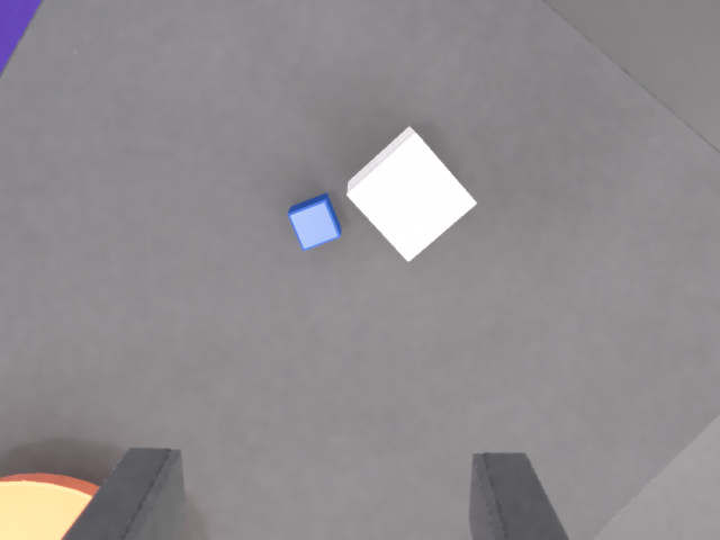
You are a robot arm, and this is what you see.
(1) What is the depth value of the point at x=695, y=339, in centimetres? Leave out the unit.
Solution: 44.7
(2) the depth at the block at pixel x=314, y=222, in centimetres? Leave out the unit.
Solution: 39.5
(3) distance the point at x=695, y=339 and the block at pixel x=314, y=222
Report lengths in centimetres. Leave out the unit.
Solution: 27.4
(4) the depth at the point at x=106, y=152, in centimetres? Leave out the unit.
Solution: 40.7
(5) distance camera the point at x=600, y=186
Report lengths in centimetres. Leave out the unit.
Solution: 41.5
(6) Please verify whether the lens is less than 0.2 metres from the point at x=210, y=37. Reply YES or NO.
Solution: NO
